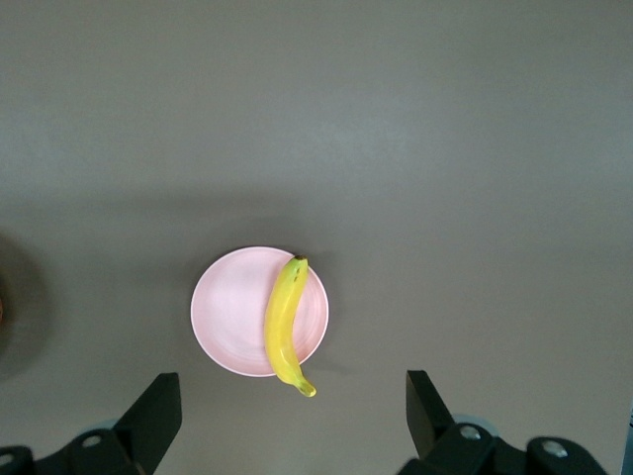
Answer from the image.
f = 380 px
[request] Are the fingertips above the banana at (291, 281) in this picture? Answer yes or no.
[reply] No
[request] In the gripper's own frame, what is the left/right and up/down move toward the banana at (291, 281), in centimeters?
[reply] 2.3 centimeters left, 3.9 centimeters down
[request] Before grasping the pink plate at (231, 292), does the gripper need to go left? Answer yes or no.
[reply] Yes
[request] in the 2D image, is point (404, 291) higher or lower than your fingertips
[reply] Higher
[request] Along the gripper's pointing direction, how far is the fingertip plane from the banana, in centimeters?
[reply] Approximately 35.4 centimeters
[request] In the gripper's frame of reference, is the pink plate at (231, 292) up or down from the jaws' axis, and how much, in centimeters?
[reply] 6.3 centimeters down
